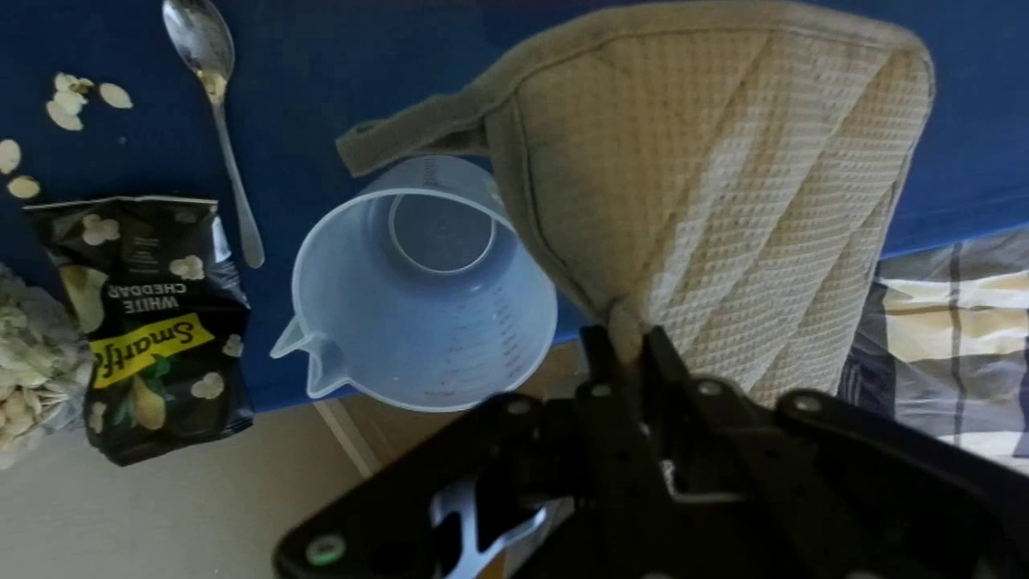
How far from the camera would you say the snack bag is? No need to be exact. 0.39 metres
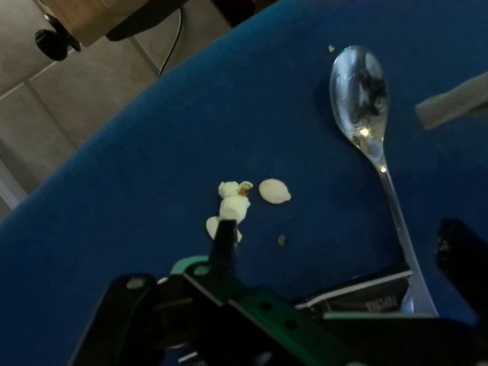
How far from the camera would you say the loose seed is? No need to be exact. 0.20 metres
